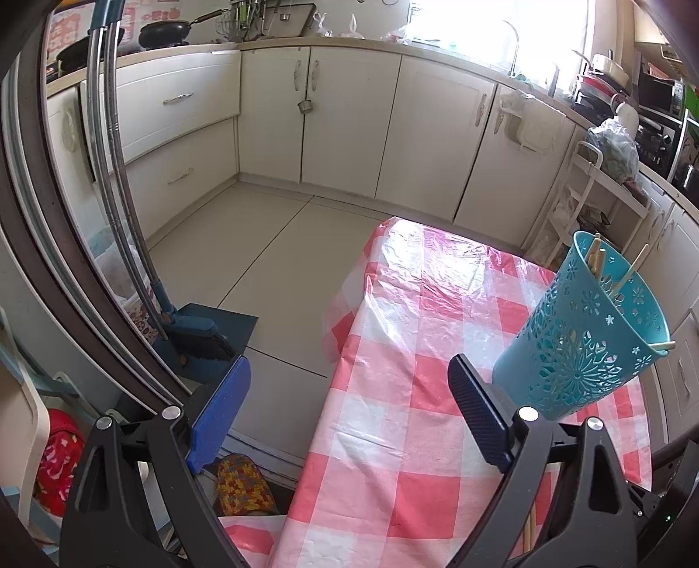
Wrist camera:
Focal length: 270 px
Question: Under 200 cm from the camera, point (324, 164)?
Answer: yes

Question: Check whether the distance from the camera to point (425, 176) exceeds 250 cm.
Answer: no

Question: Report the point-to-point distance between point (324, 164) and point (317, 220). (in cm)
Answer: It comes to 27 cm.

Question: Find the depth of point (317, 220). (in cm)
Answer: 115 cm.

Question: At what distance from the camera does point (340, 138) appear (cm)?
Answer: It's roughly 103 cm from the lens.

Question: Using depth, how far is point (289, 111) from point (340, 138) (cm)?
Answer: About 26 cm, straight-line.

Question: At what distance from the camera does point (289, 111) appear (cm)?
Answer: Its depth is about 98 cm.

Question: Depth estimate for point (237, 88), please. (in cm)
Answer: Somewhere near 91 cm.

